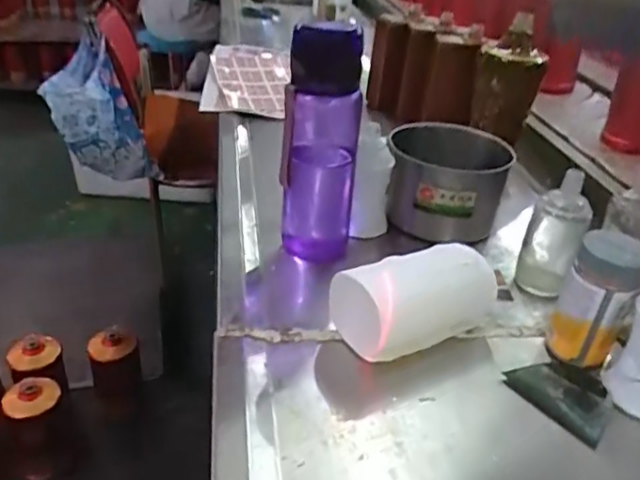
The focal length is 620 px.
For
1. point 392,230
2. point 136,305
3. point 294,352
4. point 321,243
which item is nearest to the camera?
point 294,352

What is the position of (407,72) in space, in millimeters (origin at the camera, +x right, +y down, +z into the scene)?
(144, -277, 1018)

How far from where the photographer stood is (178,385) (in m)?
1.357

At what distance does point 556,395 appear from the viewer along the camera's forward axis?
480 mm

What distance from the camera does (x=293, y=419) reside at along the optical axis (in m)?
0.450

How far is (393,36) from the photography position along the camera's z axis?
999 millimetres

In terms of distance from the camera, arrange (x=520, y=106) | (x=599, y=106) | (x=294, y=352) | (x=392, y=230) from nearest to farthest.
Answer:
(x=294, y=352) → (x=392, y=230) → (x=520, y=106) → (x=599, y=106)

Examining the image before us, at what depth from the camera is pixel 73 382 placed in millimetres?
1300

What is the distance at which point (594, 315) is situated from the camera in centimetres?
49.2

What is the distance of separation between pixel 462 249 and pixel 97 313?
1186 mm

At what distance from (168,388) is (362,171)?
90.6 cm

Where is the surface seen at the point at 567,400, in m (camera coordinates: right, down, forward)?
(0.191, 0.124, 0.477)

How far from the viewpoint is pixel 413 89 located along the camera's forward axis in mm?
1009

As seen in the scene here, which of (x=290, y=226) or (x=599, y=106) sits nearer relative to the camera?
(x=290, y=226)

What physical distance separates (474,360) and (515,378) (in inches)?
1.77

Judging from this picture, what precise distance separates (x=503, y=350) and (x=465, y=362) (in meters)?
0.040

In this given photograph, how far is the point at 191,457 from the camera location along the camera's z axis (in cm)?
103.2

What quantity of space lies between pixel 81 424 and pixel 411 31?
934 millimetres

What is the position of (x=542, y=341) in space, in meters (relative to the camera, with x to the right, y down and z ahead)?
(0.198, 0.090, 0.549)

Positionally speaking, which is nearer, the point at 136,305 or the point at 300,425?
the point at 300,425

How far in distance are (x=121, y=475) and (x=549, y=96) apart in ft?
3.310

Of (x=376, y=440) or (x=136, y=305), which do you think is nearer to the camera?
(x=376, y=440)

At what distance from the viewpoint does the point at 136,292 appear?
1.421m
